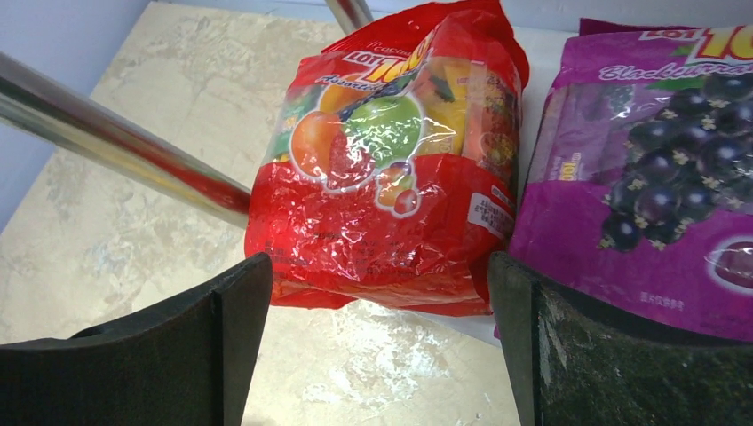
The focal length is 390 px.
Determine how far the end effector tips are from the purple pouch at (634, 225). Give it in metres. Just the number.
0.096

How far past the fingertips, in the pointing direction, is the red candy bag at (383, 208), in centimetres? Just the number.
2.8

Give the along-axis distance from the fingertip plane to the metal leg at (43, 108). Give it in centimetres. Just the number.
3.1

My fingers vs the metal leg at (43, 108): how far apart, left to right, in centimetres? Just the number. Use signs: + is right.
-11.6

